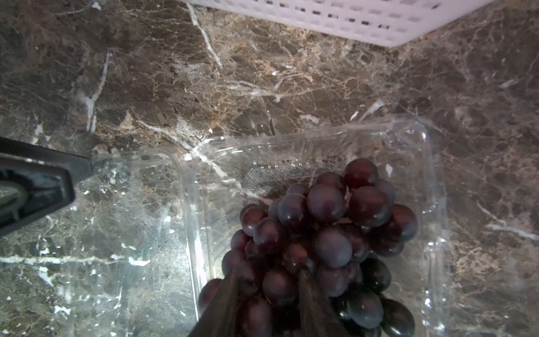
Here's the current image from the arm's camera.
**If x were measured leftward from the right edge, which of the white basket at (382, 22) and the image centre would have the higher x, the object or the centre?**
the centre

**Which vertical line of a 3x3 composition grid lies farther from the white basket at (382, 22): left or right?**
left

